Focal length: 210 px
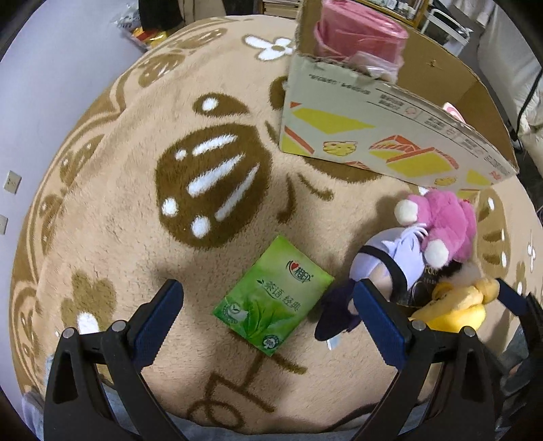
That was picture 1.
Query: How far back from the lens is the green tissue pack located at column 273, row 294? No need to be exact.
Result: 5 inches
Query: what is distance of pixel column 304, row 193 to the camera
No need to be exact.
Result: 7 inches
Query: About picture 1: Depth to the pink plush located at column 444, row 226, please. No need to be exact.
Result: 5 inches
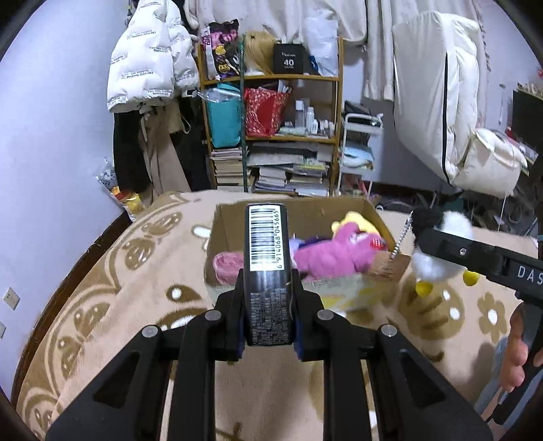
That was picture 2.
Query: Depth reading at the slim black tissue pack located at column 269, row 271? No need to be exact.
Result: 3 inches
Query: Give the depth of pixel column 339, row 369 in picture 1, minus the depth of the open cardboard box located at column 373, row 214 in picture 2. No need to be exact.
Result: -6 inches
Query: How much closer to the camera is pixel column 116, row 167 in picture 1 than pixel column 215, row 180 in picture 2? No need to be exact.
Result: 39 inches
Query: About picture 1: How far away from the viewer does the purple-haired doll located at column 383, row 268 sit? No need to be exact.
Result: 5 inches
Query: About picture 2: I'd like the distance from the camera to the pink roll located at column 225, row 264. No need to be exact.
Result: 7 inches
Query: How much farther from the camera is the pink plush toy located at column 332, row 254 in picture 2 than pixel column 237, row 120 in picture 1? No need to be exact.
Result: 1 inch
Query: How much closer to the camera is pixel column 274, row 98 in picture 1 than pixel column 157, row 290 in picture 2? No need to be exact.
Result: 4 inches
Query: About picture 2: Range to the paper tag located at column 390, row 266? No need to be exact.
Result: 7 inches
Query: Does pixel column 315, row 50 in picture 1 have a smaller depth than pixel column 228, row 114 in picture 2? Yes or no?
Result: yes
